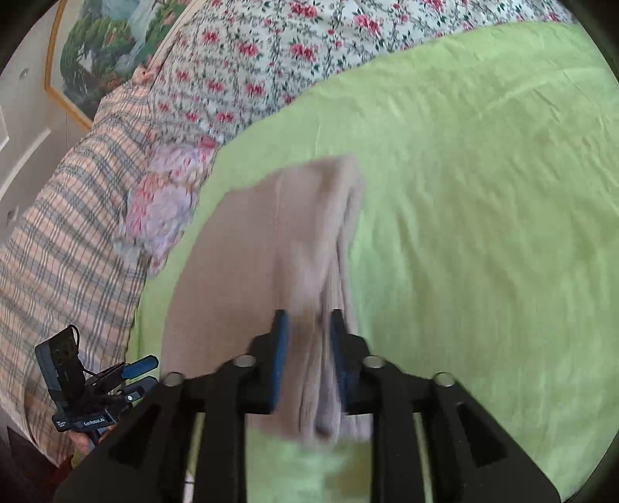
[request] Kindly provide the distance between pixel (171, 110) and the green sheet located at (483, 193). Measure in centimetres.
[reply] about 74.4 cm
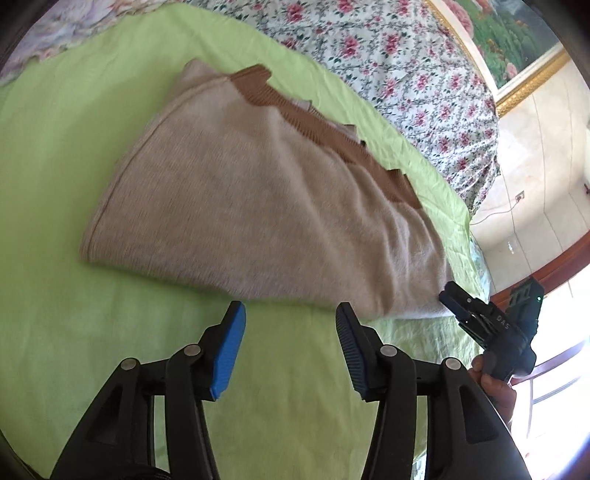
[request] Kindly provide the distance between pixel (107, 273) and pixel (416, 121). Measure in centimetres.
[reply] about 75.9 cm
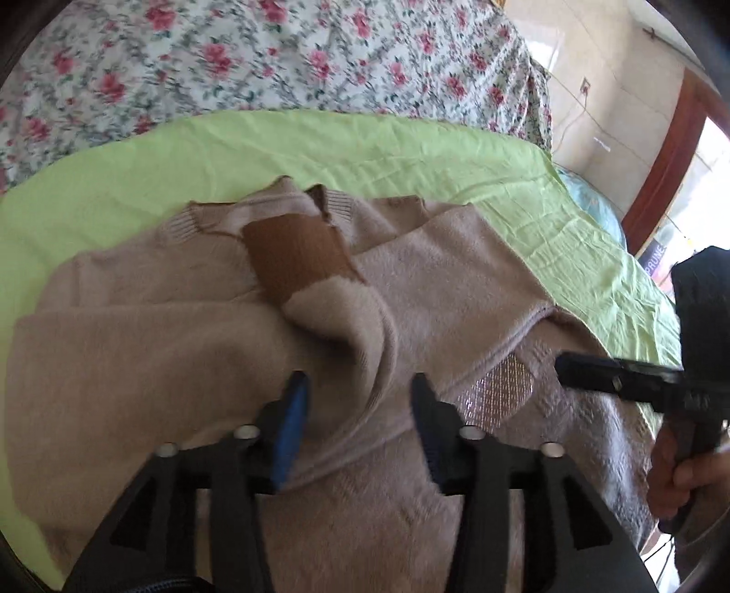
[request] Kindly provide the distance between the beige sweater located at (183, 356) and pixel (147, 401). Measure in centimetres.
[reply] about 3.5 cm
